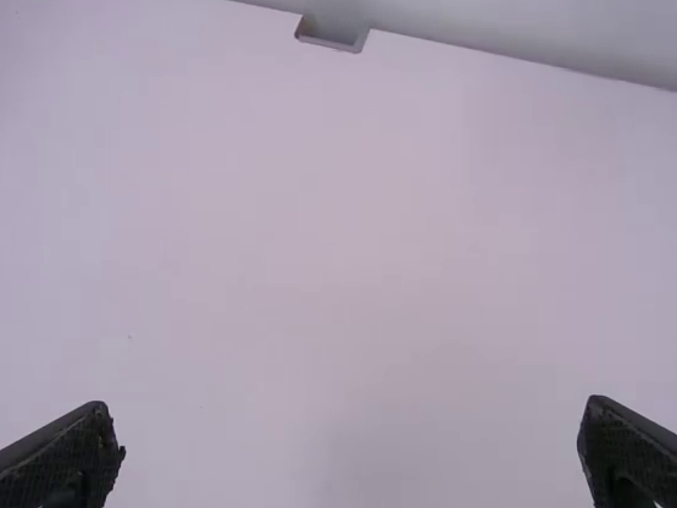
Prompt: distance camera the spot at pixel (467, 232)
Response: Approx. 35.5cm

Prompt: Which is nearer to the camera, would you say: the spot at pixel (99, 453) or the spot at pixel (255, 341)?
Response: The spot at pixel (99, 453)

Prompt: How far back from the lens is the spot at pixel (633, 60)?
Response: Approx. 40.1cm

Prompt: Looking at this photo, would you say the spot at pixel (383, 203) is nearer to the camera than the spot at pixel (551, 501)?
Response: Nope

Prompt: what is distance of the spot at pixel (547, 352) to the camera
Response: Approx. 32.1cm

